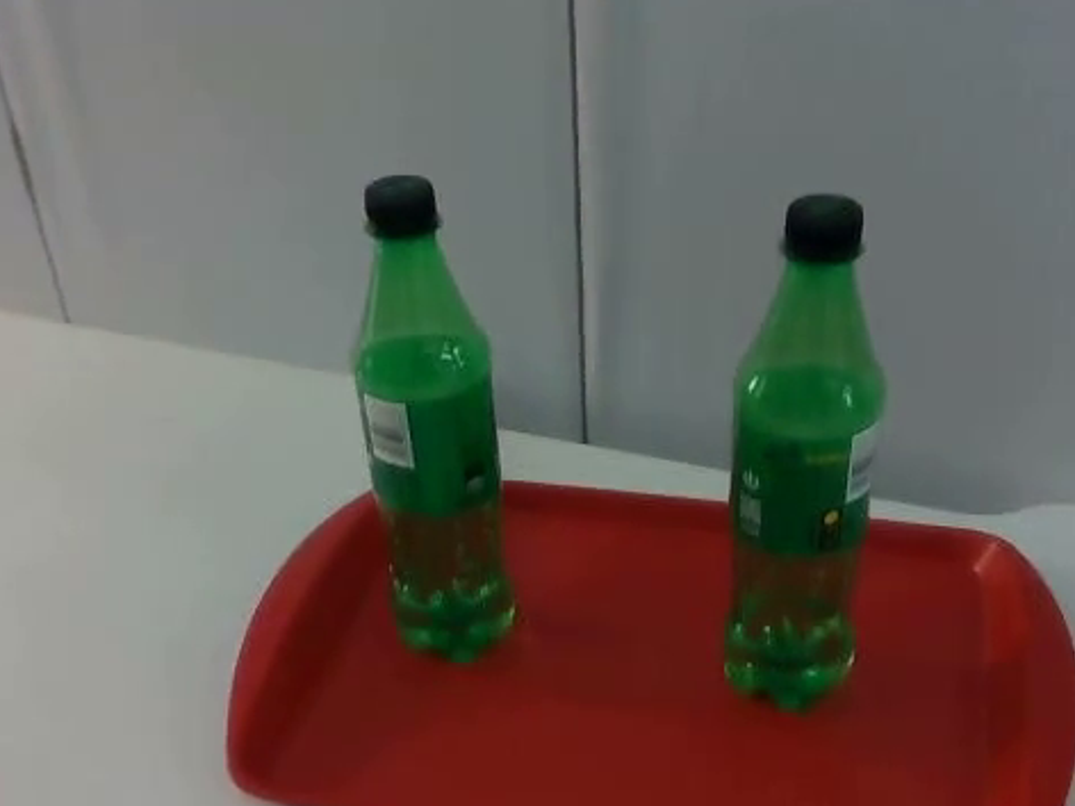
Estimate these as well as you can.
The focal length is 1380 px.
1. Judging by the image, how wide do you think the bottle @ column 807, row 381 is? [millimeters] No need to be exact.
56 mm
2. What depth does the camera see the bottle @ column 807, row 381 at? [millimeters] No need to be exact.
550 mm
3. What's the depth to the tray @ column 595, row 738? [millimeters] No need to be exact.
643 mm
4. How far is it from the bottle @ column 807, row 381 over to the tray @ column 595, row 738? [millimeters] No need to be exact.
197 mm
